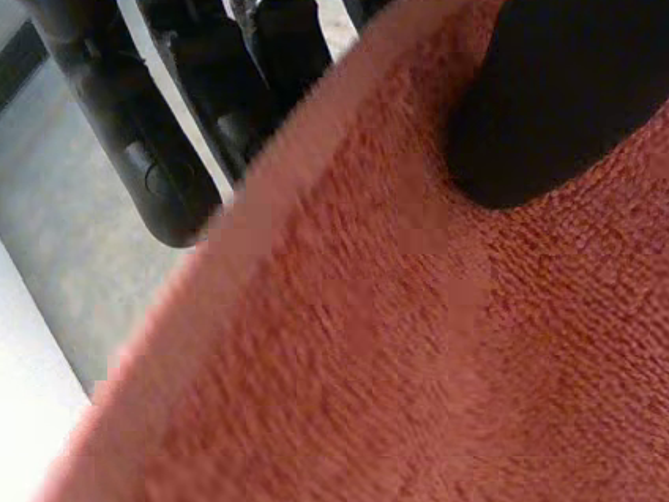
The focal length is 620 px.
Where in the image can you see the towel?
(551, 404)

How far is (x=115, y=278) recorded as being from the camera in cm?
87.3

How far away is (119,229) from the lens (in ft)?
3.002

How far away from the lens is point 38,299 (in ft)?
3.201

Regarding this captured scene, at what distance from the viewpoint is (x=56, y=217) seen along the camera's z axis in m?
1.036

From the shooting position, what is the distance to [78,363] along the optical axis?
860 millimetres
